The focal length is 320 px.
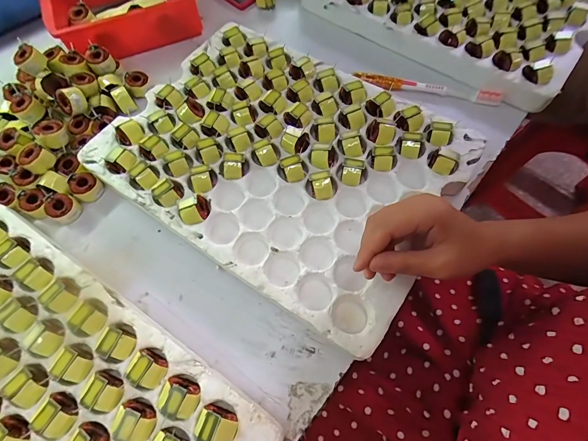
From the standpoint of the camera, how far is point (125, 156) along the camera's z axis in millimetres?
355

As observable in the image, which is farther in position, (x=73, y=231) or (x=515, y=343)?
(x=73, y=231)

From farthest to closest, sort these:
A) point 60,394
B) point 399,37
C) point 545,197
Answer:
1. point 545,197
2. point 399,37
3. point 60,394

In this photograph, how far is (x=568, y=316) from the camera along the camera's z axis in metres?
0.257

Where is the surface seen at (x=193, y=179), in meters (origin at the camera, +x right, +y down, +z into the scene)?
(-0.106, -0.044, 0.338)

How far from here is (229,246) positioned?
320 mm

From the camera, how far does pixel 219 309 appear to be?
0.321 m

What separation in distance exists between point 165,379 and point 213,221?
0.152 m

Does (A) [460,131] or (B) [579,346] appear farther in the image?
(A) [460,131]

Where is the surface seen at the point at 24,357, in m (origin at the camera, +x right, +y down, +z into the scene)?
(-0.235, 0.119, 0.279)

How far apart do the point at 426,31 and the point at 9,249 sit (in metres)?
0.552

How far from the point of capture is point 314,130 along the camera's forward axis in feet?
1.251

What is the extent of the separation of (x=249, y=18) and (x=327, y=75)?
8.90 inches

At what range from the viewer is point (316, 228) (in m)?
0.354

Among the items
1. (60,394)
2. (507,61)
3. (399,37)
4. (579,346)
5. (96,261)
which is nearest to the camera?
(579,346)

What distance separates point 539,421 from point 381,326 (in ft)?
0.387

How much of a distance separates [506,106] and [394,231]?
0.288m

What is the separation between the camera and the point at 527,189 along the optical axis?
44.87 inches

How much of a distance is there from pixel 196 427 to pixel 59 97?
1.294 ft

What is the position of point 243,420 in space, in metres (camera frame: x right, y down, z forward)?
(-0.040, 0.160, 0.256)

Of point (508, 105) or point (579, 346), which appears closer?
point (579, 346)

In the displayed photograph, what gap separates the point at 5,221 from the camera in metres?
0.333

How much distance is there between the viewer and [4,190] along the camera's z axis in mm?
358
